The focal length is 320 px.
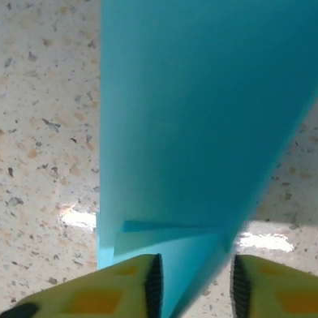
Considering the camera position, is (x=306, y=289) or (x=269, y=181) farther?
(x=269, y=181)

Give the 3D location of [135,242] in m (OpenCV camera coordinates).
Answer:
(-0.009, 0.030, 0.119)

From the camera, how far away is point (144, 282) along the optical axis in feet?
0.242

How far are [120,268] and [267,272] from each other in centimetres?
3.7

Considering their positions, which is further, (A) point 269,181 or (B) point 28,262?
(B) point 28,262

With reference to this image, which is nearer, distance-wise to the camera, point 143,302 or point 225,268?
point 143,302

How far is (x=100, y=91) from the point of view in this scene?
105mm

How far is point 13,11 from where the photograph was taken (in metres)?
0.103

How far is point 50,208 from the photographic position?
124 mm

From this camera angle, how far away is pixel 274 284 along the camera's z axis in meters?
0.070

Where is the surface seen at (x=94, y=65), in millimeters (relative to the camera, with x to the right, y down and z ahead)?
(-20, -30, 103)

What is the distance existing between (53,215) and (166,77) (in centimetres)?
6.8

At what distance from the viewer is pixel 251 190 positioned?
0.103m

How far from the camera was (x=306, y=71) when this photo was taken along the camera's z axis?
0.287ft

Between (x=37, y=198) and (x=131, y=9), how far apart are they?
7.6cm

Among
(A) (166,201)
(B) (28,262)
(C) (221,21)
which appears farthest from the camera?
(B) (28,262)

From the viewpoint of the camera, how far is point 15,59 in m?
0.108

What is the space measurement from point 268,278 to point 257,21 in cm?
6.8

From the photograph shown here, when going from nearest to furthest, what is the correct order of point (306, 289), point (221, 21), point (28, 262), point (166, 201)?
point (306, 289) → point (221, 21) → point (166, 201) → point (28, 262)

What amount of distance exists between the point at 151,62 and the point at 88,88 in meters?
0.023

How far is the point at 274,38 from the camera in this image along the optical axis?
0.284 ft

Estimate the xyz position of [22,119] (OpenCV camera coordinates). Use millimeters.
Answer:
(-47, -14, 115)

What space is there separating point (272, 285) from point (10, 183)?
0.100m
